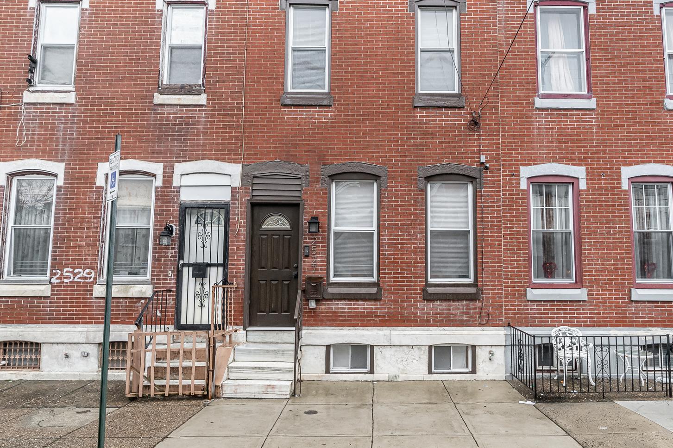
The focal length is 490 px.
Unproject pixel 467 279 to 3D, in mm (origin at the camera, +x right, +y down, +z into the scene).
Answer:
(2565, 1072, 9302)

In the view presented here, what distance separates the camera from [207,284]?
9.55 meters

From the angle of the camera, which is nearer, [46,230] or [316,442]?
[316,442]

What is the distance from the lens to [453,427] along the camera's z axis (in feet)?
21.8

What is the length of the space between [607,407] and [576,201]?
12.7ft

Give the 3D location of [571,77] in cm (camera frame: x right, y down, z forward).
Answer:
(484, -301, 950)

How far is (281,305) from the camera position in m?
9.46

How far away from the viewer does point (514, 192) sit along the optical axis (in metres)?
9.26

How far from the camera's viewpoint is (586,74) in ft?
30.8

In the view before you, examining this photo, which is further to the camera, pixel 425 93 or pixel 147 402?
pixel 425 93

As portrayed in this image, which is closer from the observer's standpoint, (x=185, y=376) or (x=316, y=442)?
(x=316, y=442)

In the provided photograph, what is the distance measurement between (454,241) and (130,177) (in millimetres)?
6461

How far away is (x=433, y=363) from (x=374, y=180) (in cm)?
365

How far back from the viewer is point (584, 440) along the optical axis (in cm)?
601

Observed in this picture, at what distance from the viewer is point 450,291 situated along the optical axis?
29.9 ft

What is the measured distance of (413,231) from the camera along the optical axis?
9.31 m

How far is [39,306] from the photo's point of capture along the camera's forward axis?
31.8 feet

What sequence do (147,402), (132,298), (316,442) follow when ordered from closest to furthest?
(316,442), (147,402), (132,298)

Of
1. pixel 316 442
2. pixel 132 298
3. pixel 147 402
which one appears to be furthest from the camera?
pixel 132 298

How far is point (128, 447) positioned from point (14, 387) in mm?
4120

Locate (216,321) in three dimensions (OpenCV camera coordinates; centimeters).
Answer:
(-218, 180, 927)

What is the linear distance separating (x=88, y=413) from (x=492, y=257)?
23.5ft

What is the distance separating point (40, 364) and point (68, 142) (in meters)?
4.22
